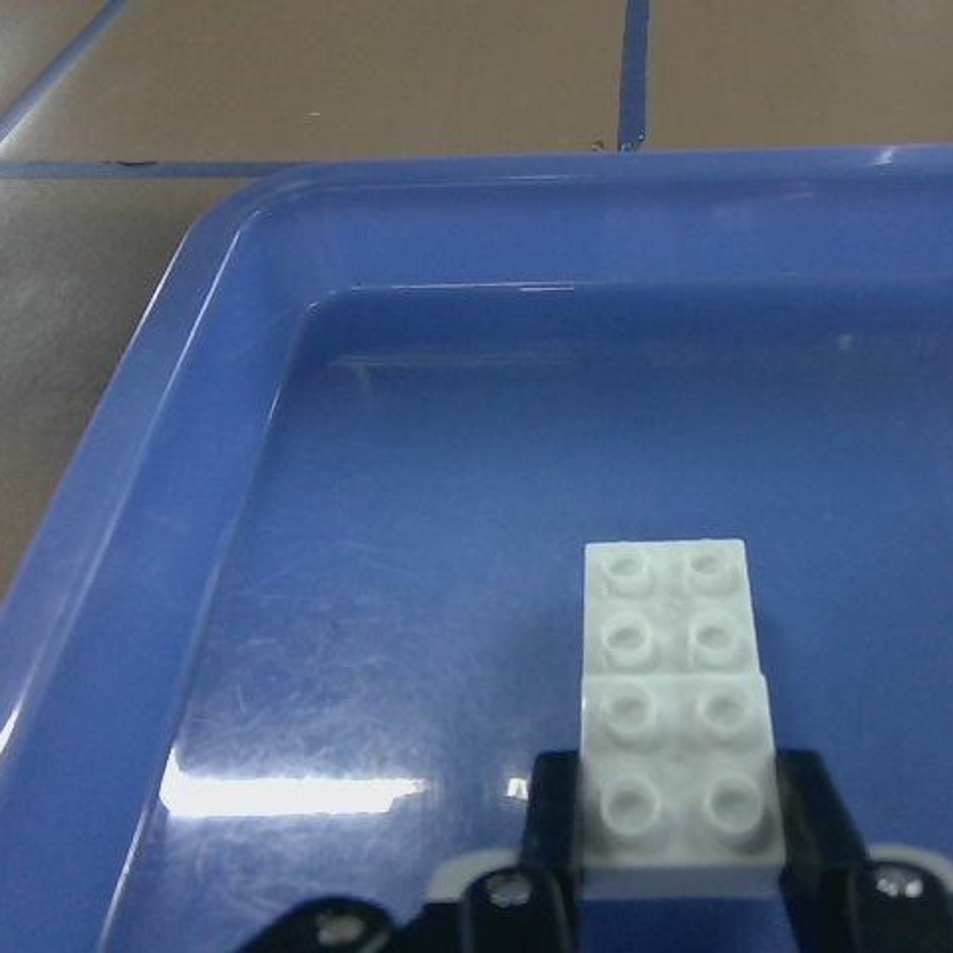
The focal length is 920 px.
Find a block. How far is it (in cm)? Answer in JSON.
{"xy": [678, 783], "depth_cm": 14.8}
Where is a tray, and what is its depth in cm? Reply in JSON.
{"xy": [934, 372], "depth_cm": 24.5}
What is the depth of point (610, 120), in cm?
34.2
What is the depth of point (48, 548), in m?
0.179
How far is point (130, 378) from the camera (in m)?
0.211
